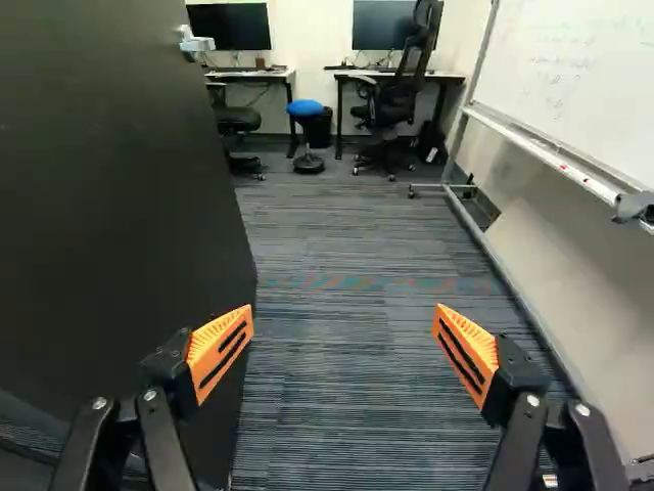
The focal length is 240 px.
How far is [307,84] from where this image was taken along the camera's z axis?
2.765m

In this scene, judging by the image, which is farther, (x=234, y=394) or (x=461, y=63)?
(x=461, y=63)

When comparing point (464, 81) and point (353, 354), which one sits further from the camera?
point (464, 81)

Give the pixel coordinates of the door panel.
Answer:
(103,206)

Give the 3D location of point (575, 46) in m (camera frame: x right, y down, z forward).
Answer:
(0.873, -0.762, 0.843)

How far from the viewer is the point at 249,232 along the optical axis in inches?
65.79

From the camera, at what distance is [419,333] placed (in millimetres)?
1104

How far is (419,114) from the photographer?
9.361ft

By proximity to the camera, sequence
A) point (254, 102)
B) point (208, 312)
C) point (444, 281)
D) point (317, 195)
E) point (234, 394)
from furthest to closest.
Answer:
point (254, 102), point (317, 195), point (444, 281), point (234, 394), point (208, 312)

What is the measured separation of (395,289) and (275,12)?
116.45 inches

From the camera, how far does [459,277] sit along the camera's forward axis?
1368 mm

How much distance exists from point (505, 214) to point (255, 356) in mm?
1558

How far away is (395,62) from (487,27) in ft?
4.705

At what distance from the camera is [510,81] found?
3.955ft

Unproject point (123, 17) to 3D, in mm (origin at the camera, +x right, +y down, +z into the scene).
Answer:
(-327, -365, 355)

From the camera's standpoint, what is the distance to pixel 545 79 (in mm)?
989

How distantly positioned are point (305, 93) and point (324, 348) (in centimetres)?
291.8

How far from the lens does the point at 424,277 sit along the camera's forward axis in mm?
1368
